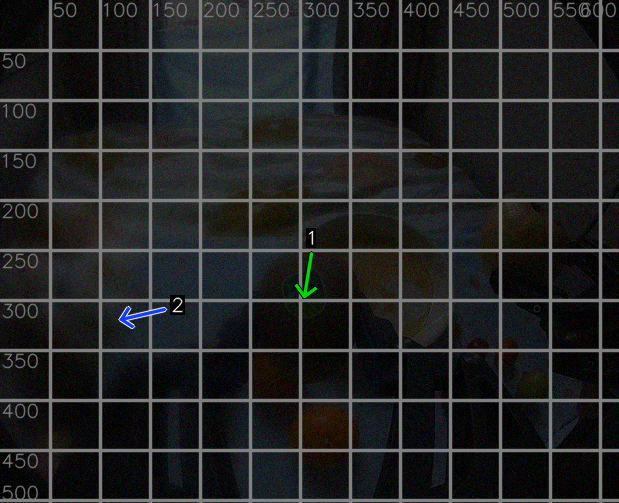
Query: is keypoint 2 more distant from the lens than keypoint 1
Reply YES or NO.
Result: YES
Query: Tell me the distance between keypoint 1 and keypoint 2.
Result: 26.3 centimetres
